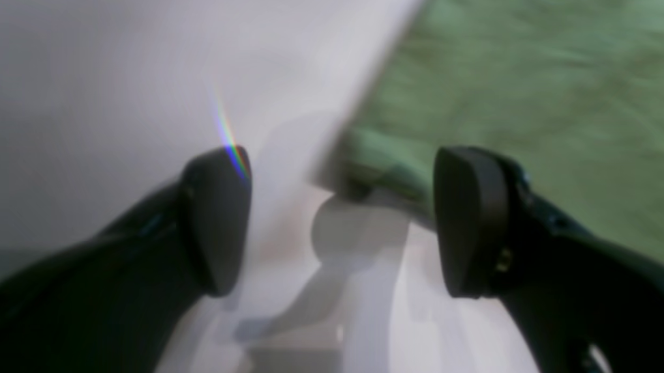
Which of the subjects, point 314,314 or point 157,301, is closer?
point 157,301

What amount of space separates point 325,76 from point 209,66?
3.7cm

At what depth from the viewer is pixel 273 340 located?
0.111 m

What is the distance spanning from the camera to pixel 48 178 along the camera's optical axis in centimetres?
10.0

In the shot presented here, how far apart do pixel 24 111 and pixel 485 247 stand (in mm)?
125

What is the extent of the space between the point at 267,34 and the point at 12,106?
0.074 metres

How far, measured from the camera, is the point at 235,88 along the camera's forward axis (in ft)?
0.375

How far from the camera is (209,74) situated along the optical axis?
113 mm

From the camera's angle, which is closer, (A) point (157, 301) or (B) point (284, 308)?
(A) point (157, 301)

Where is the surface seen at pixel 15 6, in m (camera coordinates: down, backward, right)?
(-0.051, -0.103, -0.089)

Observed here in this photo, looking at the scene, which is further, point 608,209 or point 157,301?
point 608,209

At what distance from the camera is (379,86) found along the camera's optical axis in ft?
0.422

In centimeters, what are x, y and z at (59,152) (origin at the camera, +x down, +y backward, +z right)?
(-0.9, -10.2, -7.5)

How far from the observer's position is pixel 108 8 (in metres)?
0.108

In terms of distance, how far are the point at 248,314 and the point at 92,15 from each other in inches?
3.93

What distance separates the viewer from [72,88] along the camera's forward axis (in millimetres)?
104

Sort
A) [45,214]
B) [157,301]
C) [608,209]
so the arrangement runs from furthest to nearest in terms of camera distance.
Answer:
[608,209], [45,214], [157,301]

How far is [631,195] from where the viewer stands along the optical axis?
0.488 ft

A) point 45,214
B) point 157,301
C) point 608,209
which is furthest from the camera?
point 608,209

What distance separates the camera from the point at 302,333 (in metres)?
0.113

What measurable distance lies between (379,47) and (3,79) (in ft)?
0.370

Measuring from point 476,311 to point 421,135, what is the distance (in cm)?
6.9

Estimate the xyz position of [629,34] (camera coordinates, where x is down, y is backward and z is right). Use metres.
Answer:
(-0.073, -0.162, 0.143)
